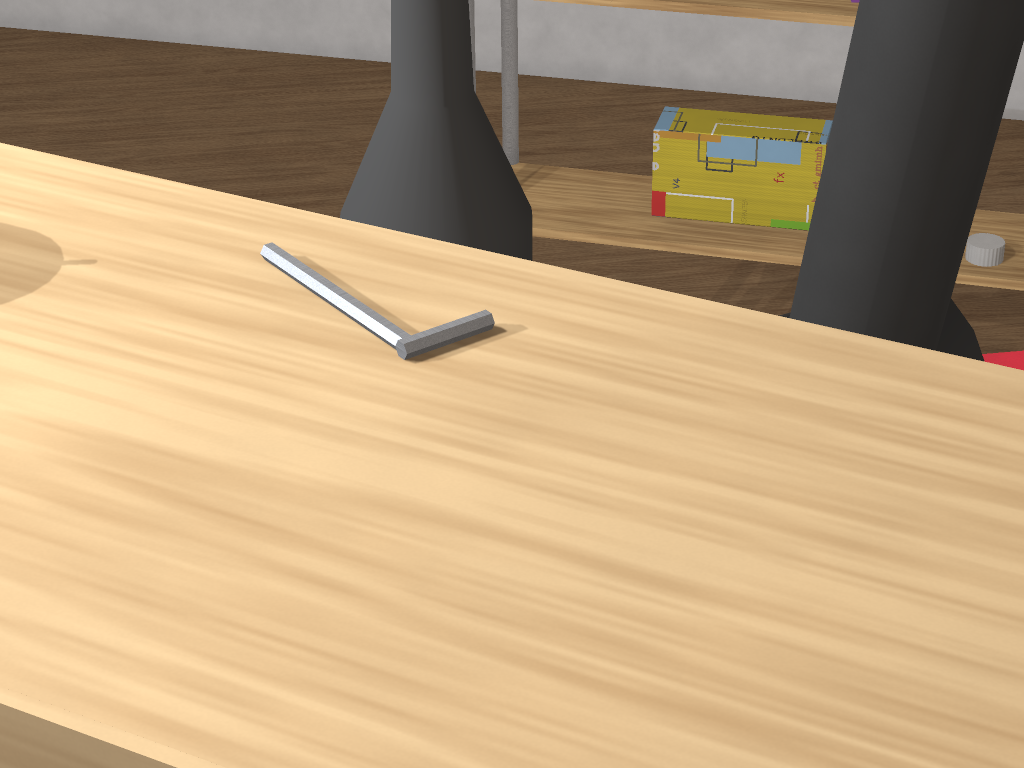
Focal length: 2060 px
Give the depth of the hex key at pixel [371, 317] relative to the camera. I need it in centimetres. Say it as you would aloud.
fifty-one centimetres
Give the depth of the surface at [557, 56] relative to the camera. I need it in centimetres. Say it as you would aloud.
three hundred seventy-two centimetres
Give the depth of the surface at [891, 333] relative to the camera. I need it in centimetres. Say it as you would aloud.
eighty-one centimetres
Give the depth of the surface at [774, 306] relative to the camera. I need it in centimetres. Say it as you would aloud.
two hundred ninety-five centimetres
